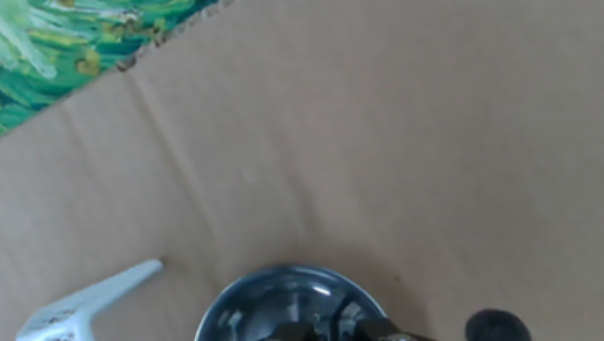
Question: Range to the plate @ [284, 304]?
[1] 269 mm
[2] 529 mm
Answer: 1

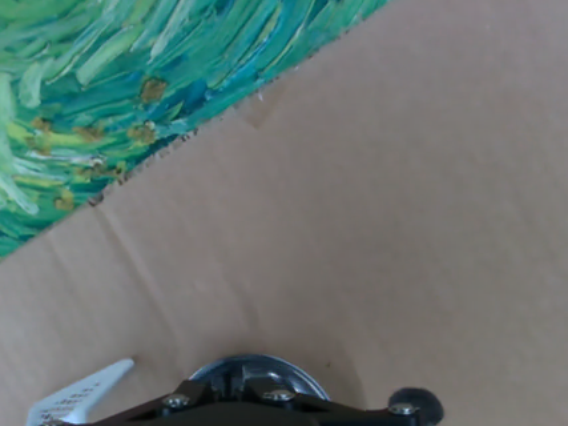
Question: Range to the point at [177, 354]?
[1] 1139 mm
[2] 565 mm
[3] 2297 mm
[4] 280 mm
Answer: 4

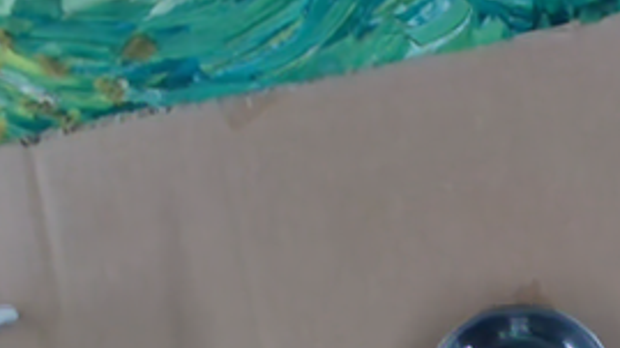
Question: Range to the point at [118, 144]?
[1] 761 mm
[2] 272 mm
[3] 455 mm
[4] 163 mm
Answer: 3

